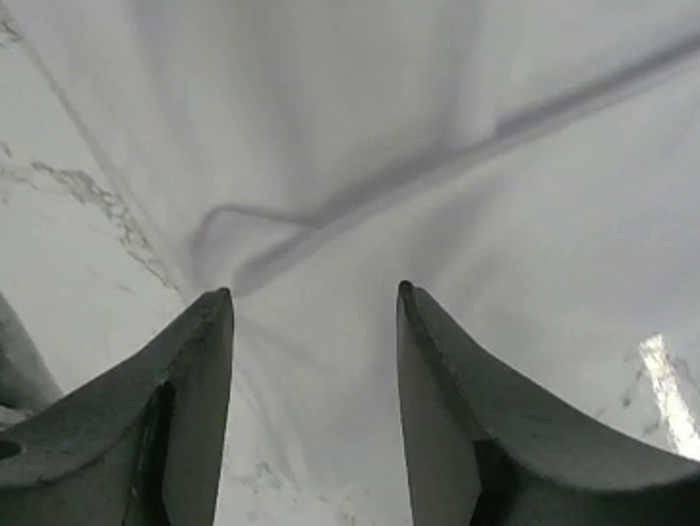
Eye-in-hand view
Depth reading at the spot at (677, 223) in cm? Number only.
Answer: 34.4
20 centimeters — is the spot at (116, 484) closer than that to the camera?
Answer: Yes.
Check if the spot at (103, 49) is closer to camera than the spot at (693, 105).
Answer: Yes.
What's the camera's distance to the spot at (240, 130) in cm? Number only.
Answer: 29.0
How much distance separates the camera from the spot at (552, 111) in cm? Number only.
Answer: 30.8
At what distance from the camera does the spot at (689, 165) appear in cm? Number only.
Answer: 33.1
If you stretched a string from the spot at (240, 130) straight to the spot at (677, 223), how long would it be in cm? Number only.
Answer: 19.9
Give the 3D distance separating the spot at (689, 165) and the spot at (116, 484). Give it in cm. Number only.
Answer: 31.7
